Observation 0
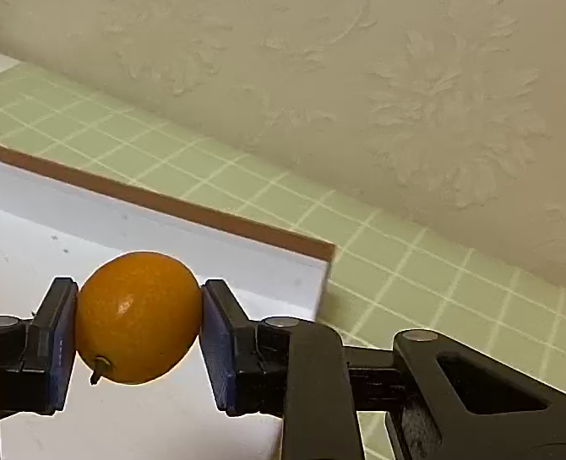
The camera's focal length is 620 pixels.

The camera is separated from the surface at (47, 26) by fifty-nine centimetres.
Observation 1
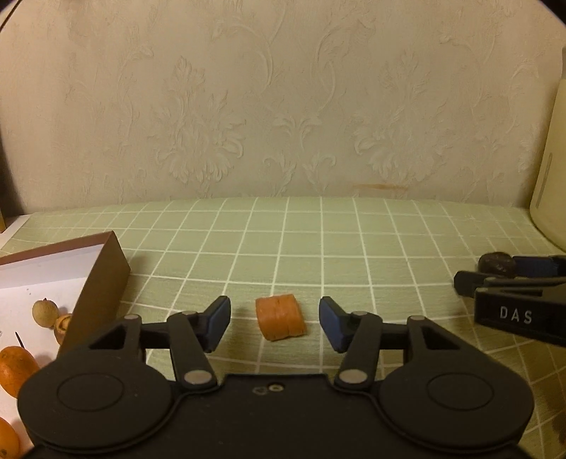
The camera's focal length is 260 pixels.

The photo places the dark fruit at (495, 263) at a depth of sixteen centimetres.
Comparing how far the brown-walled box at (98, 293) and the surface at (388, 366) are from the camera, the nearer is the surface at (388, 366).
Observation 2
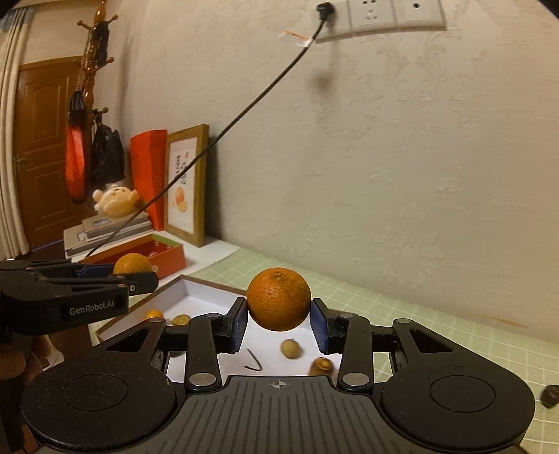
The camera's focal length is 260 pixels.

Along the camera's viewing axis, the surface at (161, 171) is eighty-three centimetres out.
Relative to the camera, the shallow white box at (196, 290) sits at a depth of forty-seven centimetres.
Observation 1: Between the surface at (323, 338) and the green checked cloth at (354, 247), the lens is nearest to the surface at (323, 338).
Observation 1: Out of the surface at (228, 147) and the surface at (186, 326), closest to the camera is the surface at (186, 326).
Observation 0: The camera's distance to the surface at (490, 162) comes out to forty-five centimetres.
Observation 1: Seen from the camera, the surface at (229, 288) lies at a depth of twenty centimetres.
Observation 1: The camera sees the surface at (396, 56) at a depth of twenty-two centimetres.
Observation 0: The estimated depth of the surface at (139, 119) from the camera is fifty-one centimetres.
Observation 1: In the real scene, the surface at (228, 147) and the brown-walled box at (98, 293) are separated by twenty-three centimetres, point to point.
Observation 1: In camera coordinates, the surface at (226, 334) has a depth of seventeen centimetres.
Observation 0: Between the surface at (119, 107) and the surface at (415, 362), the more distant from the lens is the surface at (119, 107).
